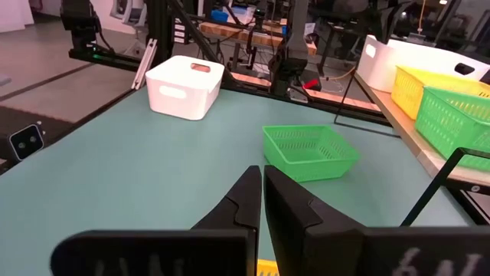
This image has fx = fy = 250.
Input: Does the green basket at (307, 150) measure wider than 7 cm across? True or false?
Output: True.
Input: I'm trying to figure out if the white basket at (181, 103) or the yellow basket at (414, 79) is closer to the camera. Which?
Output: The yellow basket.
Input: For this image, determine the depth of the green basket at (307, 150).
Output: 52.2 cm.
